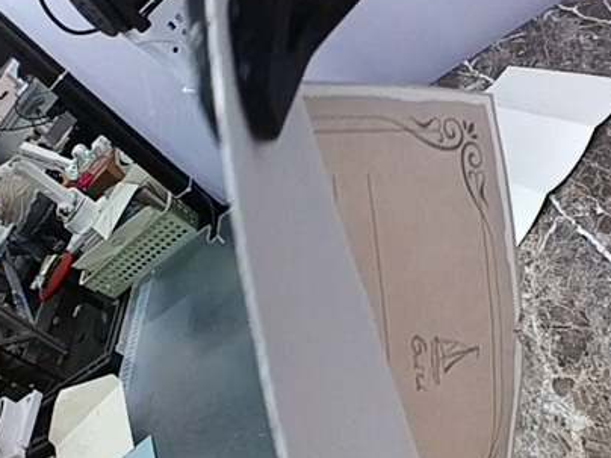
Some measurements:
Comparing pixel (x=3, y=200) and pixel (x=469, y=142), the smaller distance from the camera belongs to pixel (x=469, y=142).
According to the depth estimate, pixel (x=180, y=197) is 869 millimeters from the camera.
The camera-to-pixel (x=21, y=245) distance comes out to 3301 millimeters.
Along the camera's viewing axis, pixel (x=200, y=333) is 705 millimeters out.
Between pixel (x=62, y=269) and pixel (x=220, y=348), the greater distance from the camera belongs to pixel (x=62, y=269).
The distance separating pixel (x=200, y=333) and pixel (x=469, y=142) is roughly 592 millimeters.
